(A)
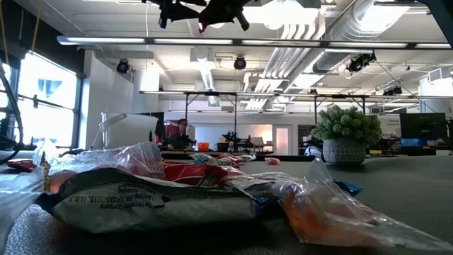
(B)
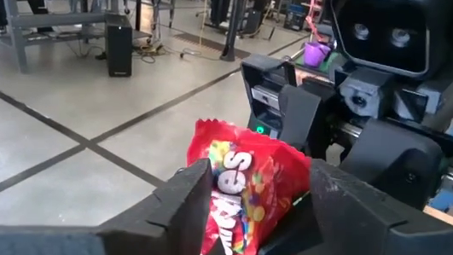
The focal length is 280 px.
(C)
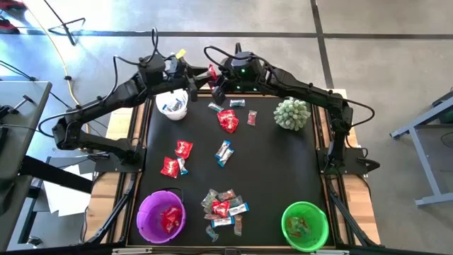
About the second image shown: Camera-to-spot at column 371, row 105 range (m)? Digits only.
0.135

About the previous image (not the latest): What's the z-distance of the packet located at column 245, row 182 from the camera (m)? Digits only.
0.106

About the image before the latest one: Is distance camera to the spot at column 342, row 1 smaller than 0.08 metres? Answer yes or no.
No.

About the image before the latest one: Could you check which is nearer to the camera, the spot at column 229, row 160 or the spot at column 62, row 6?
spot at column 229, row 160

